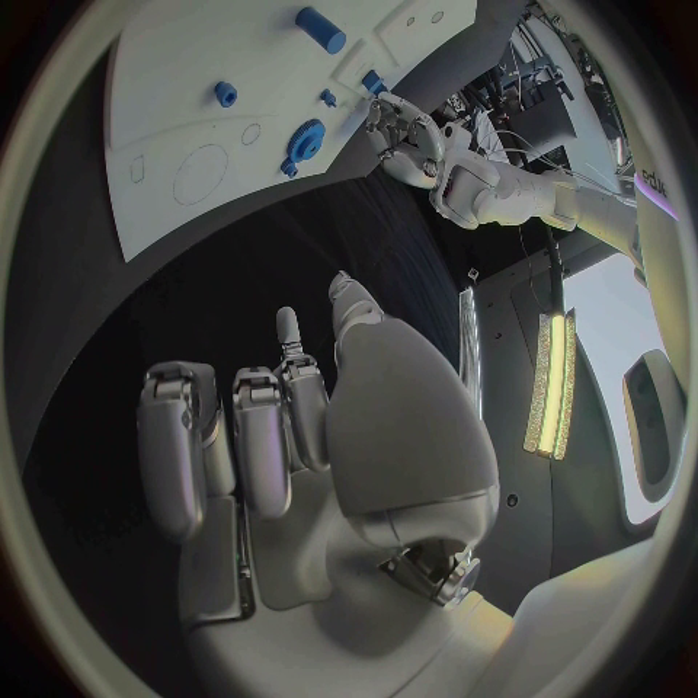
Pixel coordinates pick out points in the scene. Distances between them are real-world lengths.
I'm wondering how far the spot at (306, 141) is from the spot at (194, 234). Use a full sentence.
In the real scene, the spot at (194, 234) and the spot at (306, 141) are separated by 186 mm, point to point.
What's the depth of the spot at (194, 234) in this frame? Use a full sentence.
The camera is separated from the spot at (194, 234) by 210 mm.
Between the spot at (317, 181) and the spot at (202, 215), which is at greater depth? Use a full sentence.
Comparing the spot at (317, 181) with the spot at (202, 215), the object at greater depth is the spot at (317, 181).
